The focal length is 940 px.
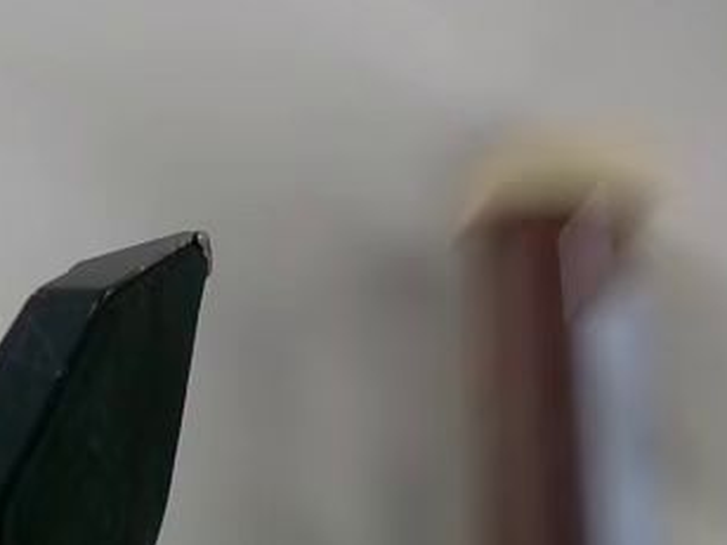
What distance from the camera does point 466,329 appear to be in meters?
0.166

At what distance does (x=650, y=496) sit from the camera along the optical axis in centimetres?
14.7

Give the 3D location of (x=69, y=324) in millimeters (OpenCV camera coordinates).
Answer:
(-23, 4, 75)

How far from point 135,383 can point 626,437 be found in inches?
3.33

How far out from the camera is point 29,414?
0.221ft

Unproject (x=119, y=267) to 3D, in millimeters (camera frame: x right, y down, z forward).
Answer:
(-22, -1, 87)

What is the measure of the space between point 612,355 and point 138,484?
8.5cm

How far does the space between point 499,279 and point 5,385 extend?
0.107m

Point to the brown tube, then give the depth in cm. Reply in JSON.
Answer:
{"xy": [541, 454], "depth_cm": 14.7}

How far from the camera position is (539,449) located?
5.81 inches

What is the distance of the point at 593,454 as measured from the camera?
0.139 m

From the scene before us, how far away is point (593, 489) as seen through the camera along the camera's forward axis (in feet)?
0.453

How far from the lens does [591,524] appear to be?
0.449 feet

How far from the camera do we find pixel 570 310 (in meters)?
0.149
